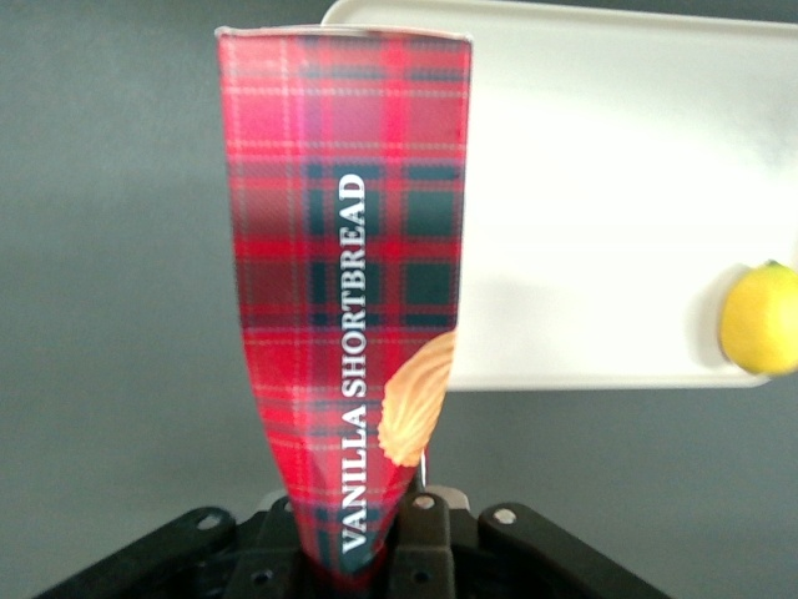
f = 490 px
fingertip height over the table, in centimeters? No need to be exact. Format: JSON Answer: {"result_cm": 21}
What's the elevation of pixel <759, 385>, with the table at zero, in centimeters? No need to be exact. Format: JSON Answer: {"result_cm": 0}
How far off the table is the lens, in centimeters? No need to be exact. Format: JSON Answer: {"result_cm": 35}
